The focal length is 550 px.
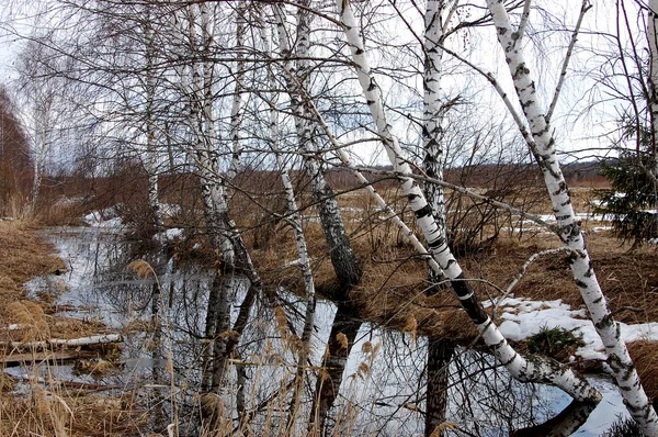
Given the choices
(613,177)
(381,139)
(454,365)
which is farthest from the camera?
(613,177)

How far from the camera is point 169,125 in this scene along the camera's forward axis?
8.02 m

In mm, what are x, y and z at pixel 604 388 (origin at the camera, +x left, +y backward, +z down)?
(-2335, -4691, 1435)

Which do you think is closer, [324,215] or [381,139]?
[381,139]

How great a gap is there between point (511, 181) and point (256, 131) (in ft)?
11.9

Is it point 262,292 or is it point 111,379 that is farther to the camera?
point 262,292

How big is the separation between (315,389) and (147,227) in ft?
31.8

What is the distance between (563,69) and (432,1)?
3331 millimetres

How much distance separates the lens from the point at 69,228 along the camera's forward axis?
20.5 m

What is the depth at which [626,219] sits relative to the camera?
270 inches

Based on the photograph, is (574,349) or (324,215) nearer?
(574,349)

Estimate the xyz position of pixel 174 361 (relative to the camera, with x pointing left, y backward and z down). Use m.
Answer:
(1.47, -5.29, 1.37)

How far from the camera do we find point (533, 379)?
3.56 m

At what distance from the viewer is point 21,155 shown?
1054 inches

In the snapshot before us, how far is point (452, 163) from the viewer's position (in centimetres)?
771

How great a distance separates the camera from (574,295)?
6.26m

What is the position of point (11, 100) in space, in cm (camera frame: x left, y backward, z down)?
(1513, -2641, -562)

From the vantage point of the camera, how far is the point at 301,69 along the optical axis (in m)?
7.03

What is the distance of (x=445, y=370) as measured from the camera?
5117 millimetres

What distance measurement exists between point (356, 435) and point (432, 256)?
4.19 feet

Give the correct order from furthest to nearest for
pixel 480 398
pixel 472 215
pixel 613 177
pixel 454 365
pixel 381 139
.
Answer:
pixel 472 215, pixel 613 177, pixel 454 365, pixel 480 398, pixel 381 139

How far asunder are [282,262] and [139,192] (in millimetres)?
3679

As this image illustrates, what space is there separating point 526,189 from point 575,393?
13.1ft
